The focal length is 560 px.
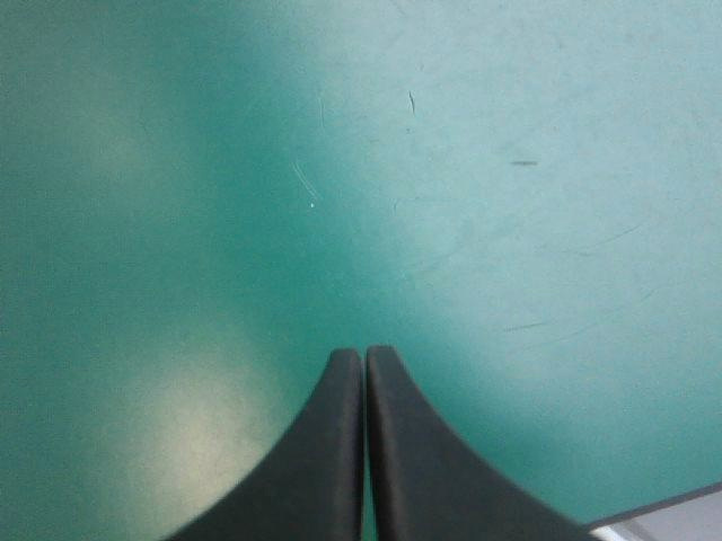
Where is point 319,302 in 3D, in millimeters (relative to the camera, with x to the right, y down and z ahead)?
(-14, 24, 220)

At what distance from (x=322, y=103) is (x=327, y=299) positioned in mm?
83

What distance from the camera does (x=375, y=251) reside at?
0.726 feet

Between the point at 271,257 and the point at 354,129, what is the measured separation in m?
0.063

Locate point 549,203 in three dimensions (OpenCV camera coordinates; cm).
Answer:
(7.5, -1.5, 21.7)

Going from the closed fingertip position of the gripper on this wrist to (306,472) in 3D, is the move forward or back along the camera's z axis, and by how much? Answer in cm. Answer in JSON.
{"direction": "back", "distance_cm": 4.7}

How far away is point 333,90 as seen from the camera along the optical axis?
0.774ft

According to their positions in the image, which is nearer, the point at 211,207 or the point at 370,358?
the point at 370,358

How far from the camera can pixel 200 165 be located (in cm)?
23.6

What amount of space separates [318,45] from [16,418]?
196 millimetres

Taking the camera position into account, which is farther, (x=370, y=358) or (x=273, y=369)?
(x=273, y=369)

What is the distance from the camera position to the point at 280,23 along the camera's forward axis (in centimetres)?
24.5

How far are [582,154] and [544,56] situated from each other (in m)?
0.044

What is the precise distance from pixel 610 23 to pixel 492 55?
48 mm

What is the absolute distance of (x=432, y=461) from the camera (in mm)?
75

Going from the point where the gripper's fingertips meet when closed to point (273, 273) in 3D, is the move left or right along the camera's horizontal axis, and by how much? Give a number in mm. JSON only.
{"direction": "left", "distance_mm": 35}

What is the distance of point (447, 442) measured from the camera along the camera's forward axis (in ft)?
0.262

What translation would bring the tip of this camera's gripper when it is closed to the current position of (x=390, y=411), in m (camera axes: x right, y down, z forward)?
(0.004, -0.005, -0.031)

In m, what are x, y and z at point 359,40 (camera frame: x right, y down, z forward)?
(0.001, -0.087, 0.239)

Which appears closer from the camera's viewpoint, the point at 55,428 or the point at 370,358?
the point at 370,358

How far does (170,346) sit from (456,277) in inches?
4.57

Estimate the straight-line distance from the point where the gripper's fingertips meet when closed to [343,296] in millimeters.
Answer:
100

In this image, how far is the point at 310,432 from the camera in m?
0.083

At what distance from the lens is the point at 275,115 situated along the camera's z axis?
0.777 ft

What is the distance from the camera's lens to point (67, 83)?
251 millimetres
